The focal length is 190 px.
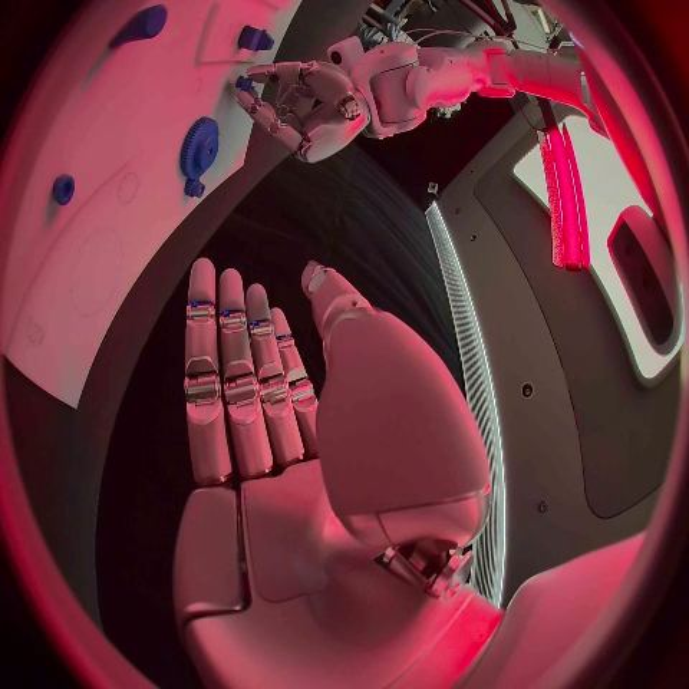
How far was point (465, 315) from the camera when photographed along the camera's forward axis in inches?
68.26

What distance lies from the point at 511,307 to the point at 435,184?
2026 mm

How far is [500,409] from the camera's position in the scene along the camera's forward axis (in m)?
1.182

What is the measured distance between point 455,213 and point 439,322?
1519 mm

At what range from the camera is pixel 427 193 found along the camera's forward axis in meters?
2.486

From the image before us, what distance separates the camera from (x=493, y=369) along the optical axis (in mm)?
1337

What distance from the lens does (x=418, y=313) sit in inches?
54.61

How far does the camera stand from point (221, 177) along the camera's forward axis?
0.782 feet

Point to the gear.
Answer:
(200, 147)

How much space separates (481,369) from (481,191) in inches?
70.74

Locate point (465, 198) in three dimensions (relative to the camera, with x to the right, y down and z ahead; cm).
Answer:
(168.7, -154.7, 197.2)

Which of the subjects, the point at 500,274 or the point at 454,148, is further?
the point at 454,148

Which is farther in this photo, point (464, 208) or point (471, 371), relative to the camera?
point (464, 208)

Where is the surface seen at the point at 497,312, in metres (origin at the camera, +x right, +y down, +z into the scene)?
(1.437, -0.228, 1.401)

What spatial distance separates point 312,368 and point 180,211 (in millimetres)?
572

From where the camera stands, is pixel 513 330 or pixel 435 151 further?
pixel 435 151

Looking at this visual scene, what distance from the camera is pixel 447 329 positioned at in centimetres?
168.6

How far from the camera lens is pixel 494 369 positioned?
1.325 meters
